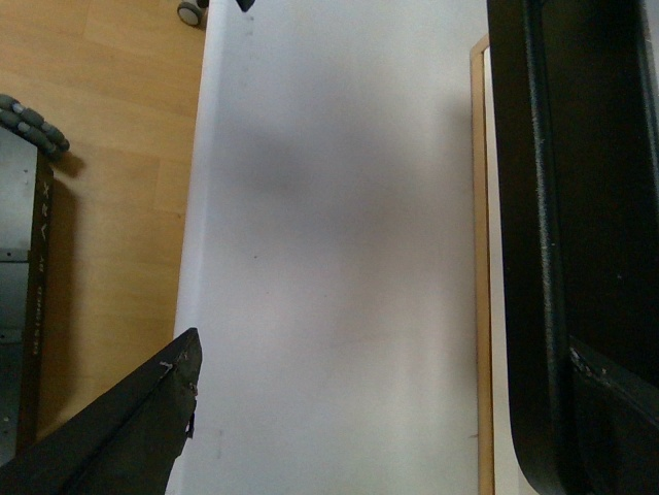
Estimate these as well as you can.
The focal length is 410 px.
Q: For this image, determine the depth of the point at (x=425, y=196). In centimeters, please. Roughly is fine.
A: ~30 cm
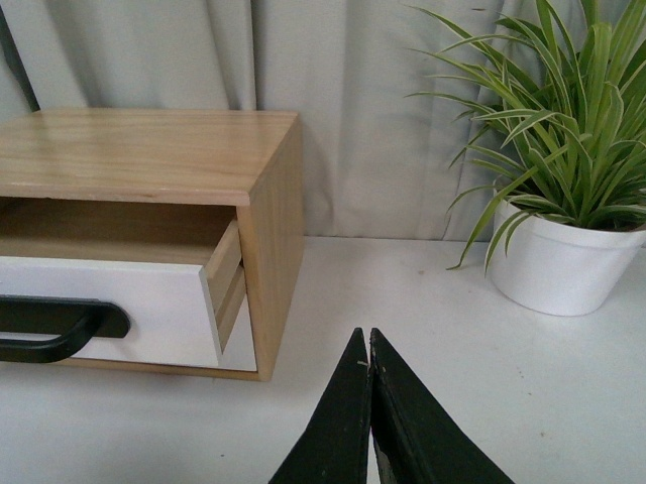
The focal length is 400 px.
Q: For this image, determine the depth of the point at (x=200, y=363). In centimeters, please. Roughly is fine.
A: ~27 cm
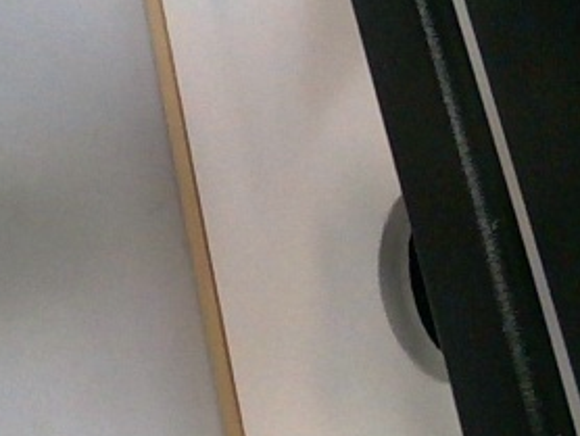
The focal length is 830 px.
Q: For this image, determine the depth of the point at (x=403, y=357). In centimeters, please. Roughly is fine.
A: ~16 cm
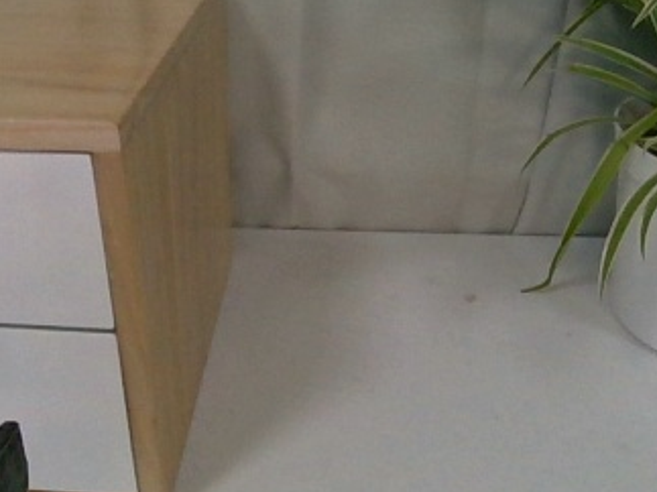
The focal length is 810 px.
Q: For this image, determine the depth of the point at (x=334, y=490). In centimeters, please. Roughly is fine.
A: ~41 cm
